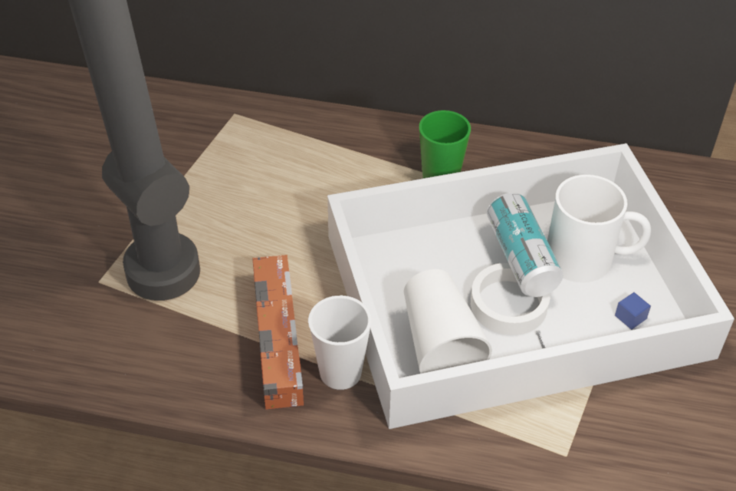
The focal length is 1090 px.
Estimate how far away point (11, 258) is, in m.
1.37
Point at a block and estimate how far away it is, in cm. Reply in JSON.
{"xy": [632, 310], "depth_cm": 128.7}
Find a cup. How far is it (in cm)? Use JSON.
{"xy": [340, 327], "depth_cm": 124.0}
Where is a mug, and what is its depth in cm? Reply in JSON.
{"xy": [590, 241], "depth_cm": 129.6}
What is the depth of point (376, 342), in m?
1.20
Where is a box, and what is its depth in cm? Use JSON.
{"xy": [277, 333], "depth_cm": 124.7}
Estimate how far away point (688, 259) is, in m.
1.28
